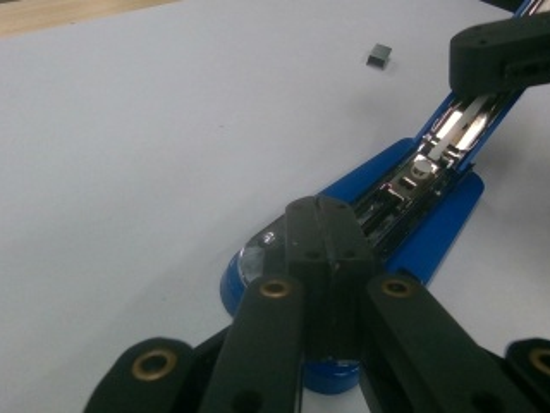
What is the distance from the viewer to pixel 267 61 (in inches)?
9.95

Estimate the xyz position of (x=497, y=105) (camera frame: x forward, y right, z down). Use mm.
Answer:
(160, 97, -44)

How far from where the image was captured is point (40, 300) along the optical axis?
0.122m

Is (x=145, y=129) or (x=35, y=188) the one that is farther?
(x=145, y=129)

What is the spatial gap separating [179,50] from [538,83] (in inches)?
7.91

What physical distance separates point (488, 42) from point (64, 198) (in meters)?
0.178

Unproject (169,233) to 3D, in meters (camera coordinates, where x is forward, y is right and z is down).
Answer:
(0.147, -0.041, 0.010)

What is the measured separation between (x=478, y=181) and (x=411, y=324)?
0.145 metres

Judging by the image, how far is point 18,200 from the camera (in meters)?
0.146

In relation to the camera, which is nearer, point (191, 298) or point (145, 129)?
point (191, 298)

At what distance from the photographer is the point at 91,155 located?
16.9 centimetres

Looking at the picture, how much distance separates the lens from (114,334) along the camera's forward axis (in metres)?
0.118

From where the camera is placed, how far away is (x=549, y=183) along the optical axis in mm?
207

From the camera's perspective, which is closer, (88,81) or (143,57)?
(88,81)

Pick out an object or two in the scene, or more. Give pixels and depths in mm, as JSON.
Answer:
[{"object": "small loose staple block", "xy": [378, 55], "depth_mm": 266}]

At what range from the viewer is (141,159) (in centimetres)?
17.2

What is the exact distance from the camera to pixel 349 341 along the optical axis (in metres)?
0.078

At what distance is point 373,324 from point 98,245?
0.110m
